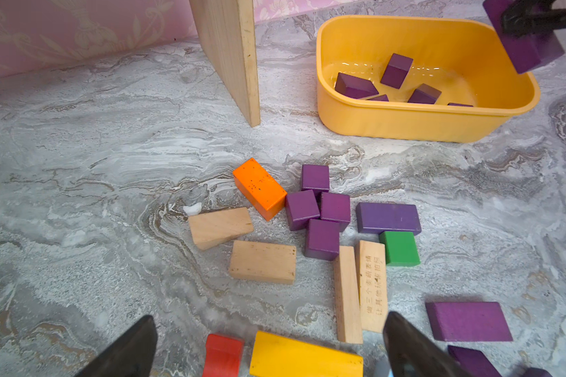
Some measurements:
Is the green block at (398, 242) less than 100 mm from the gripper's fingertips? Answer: No
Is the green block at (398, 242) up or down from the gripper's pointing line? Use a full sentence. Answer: In the gripper's frame, pointing straight at the green block at (398, 242) requires the gripper to move down.
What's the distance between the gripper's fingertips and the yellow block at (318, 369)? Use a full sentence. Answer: The straight-line distance between the gripper tips and the yellow block at (318, 369) is 130 mm.
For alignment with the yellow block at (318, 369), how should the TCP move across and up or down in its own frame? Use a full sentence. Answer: The sideways and vertical offset from the gripper's axis to the yellow block at (318, 369) is 38 mm to the right and 116 mm down.
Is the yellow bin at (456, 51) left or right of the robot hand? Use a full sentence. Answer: With the gripper as reference, the yellow bin sits to the right.
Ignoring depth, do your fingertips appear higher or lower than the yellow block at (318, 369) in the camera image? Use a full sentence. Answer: In the camera image, the fingertips appear higher than the yellow block at (318, 369).
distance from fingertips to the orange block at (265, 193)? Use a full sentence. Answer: Measured from the fingertips, the orange block at (265, 193) is 157 mm away.
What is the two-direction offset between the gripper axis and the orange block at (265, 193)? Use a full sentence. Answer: In the gripper's frame, pointing the fingers straight at the orange block at (265, 193) calls for a shift of 6 mm to the left and 23 mm down.
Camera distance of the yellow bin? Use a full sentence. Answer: The range from the camera to the yellow bin is 338 mm.
